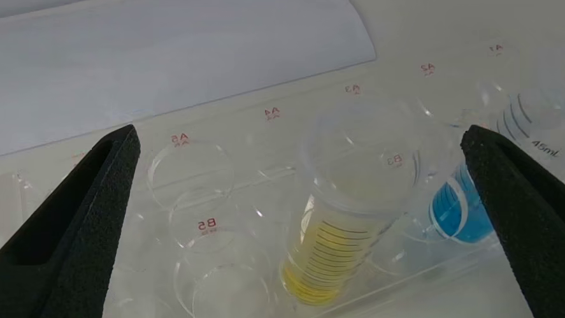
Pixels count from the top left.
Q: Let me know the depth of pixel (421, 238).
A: 21.4 cm
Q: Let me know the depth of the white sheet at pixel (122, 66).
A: 25.4 cm
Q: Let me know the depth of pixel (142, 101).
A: 24.4 cm
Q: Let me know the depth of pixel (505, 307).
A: 20.5 cm
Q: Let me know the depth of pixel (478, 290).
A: 20.8 cm
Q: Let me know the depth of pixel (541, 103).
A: 12.0 cm
